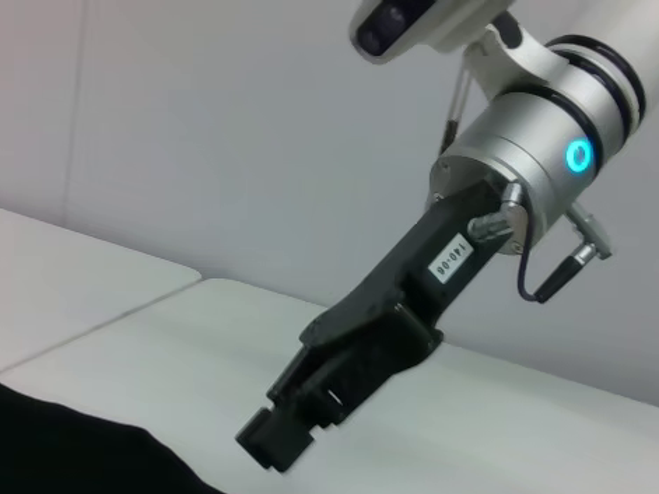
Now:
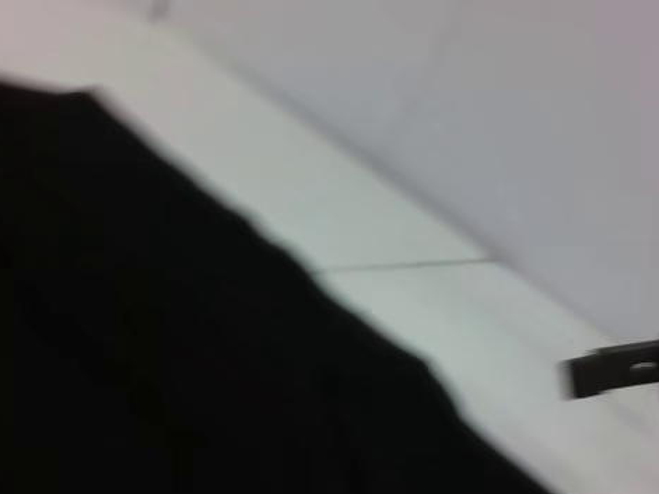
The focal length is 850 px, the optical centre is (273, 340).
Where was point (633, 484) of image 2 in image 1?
[414, 453]
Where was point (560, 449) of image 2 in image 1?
[332, 448]
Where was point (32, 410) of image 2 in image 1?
out of view
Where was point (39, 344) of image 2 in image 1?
out of view
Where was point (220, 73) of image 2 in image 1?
out of view
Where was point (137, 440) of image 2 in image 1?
out of view
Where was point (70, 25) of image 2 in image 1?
out of view
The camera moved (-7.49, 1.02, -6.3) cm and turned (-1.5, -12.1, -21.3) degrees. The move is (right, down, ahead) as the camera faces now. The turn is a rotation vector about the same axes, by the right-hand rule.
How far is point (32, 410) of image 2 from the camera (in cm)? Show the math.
Match in image 1: out of view, so can't triangulate
Depth by eye ≈ 37.1 cm
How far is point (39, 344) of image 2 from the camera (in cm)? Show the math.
Match in image 1: out of view, so can't triangulate
Depth by eye ≈ 41.5 cm
